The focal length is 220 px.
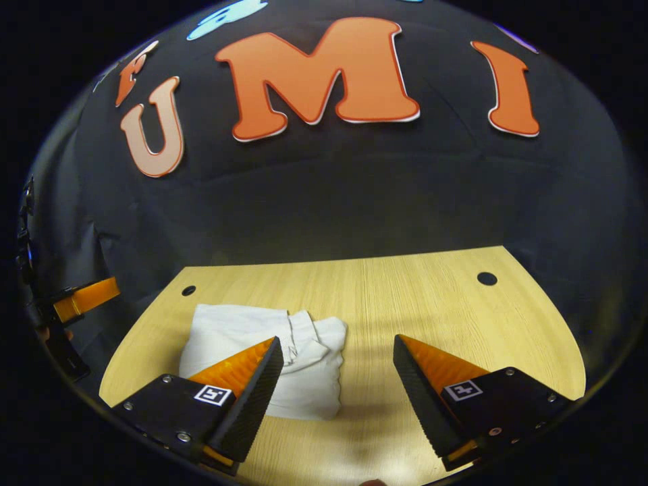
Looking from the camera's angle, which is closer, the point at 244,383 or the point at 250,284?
the point at 244,383

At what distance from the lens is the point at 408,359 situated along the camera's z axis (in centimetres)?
10.6

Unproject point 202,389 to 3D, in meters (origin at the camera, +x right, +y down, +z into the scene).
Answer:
(-0.055, 0.073, 0.063)

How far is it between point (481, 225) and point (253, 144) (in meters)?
0.60

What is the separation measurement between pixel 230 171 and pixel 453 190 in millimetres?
522

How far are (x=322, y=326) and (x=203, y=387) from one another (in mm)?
317

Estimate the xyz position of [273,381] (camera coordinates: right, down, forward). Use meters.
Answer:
(-0.033, 0.098, 0.106)

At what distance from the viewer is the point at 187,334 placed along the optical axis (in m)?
0.41

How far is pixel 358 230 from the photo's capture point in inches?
20.60

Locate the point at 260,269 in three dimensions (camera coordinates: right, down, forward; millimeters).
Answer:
(-193, 91, 633)

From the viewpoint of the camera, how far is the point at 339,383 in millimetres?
274

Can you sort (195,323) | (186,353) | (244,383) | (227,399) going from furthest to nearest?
(195,323)
(186,353)
(244,383)
(227,399)

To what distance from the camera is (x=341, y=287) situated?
0.50m

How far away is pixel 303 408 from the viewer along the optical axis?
219 millimetres

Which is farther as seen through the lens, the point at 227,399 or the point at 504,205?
the point at 504,205

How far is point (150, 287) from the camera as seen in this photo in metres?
0.73

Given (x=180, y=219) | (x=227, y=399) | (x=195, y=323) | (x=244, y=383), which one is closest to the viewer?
(x=227, y=399)

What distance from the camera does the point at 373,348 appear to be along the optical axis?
0.33m

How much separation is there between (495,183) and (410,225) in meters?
0.26

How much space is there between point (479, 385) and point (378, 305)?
37.9 centimetres

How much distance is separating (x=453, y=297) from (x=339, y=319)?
0.821 feet

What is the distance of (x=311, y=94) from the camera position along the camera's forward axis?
31.3 cm

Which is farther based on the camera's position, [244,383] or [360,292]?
[360,292]
